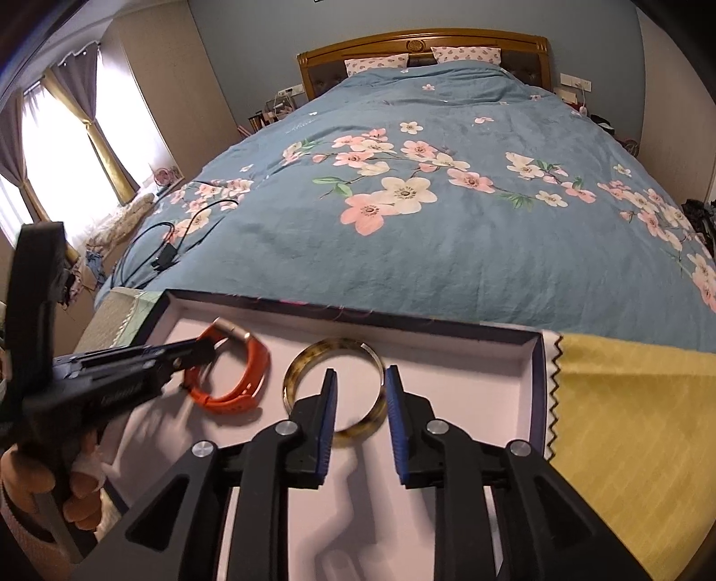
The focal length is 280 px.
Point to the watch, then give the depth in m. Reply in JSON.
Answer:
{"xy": [246, 380], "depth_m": 0.154}

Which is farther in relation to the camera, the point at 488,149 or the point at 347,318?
the point at 488,149

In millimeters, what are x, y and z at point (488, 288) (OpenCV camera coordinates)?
(142, -24, 278)

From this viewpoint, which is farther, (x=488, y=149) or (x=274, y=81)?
(x=274, y=81)

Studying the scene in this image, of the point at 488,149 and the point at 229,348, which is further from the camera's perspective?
the point at 488,149

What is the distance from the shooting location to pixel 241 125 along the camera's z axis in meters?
2.116

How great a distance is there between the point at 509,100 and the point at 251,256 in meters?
1.338

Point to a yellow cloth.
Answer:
(626, 425)

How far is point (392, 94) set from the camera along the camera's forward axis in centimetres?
91.4

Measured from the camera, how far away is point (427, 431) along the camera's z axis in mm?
75

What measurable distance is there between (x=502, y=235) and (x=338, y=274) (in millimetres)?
212

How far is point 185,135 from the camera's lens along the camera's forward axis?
1.652m

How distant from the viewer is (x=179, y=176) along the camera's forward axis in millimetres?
1782

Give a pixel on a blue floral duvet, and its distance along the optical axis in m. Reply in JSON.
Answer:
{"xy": [447, 233], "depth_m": 0.318}

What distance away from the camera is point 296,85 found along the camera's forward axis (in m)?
1.675

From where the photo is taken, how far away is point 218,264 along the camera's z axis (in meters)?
0.385

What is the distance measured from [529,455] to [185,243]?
725 mm

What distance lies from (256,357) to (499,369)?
0.144 meters

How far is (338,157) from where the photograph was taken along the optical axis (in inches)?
18.35

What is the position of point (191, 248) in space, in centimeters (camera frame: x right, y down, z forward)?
(-39.4, -14.3, 54.7)

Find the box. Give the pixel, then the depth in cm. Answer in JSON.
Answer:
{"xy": [532, 380], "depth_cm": 11.5}
